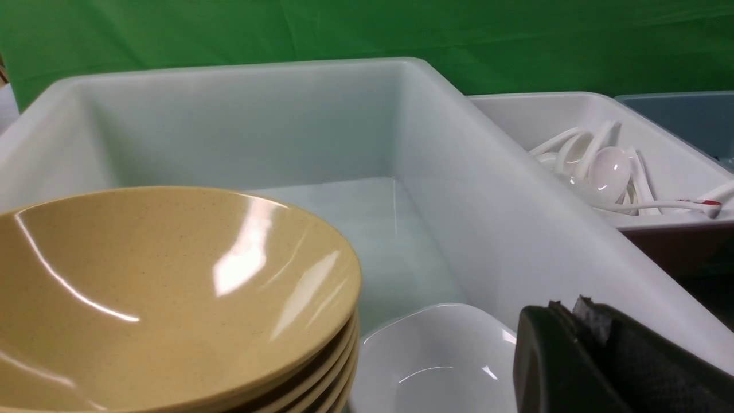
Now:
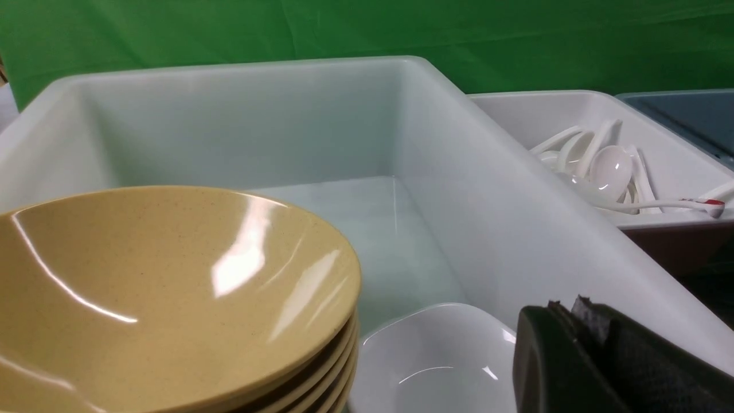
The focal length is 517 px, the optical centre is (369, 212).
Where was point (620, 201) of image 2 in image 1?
[619, 202]
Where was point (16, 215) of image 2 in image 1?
[19, 215]
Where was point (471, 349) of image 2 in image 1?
[471, 349]
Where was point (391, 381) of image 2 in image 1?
[391, 381]
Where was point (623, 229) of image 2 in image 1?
[621, 230]
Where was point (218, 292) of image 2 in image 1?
[219, 292]
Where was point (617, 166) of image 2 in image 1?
[615, 167]
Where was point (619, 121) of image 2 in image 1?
[618, 123]
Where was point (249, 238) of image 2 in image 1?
[250, 238]
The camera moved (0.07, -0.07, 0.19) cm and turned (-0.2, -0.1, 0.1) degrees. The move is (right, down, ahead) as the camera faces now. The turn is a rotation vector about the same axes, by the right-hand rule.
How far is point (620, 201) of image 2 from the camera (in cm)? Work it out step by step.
Match in image 1: (619, 202)
Lens distortion: small
Corrected for the turn = (619, 202) rotated by (0.2, 0.1, -0.1) degrees = (620, 200)
Parallax in y = 200 - 201 = -1 px, too small to triangulate
Depth ≈ 55.3 cm
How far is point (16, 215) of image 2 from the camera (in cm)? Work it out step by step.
Match in image 1: (19, 215)
Lens distortion: small
Corrected for the turn = (19, 215) rotated by (0.2, 0.1, -0.1) degrees = (20, 214)
Parallax in x = 20 - 16 = 4 px, too small to triangulate
Depth ≈ 31.6 cm
